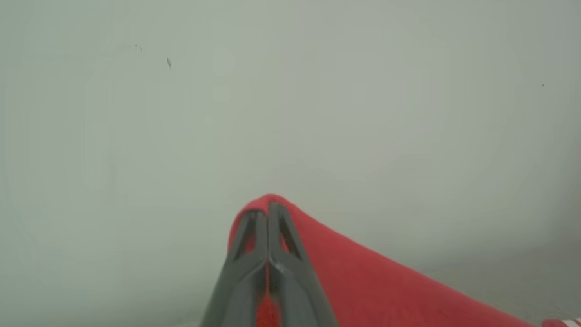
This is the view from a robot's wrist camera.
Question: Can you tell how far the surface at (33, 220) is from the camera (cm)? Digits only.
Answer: 35.6

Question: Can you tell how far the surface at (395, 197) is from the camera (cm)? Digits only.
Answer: 53.8

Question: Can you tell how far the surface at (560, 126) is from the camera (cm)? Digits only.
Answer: 61.3

